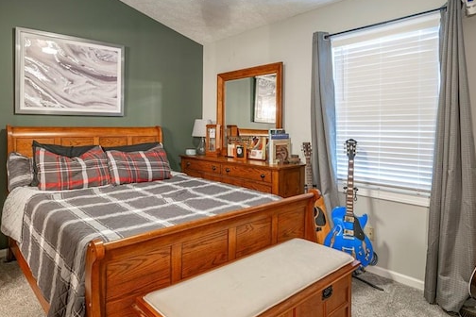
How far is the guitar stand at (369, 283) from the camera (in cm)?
279.9
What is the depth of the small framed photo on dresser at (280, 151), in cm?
341.1
